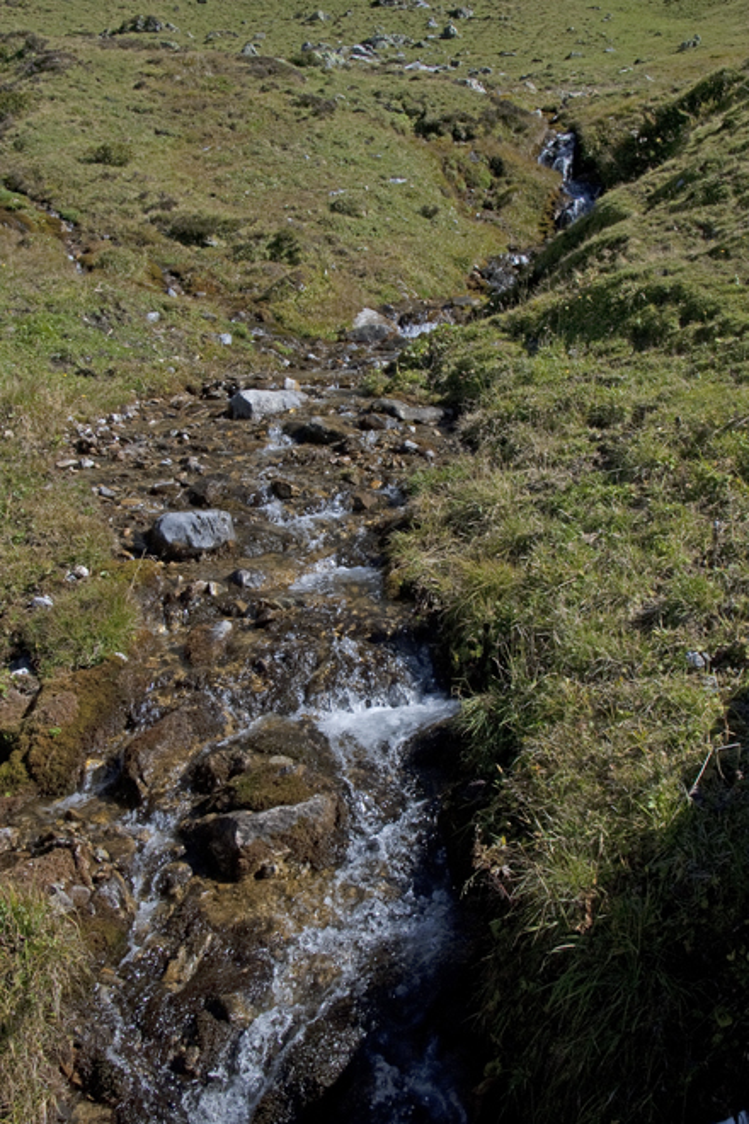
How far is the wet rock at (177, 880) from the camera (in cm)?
509.4
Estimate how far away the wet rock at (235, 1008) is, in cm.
431.2
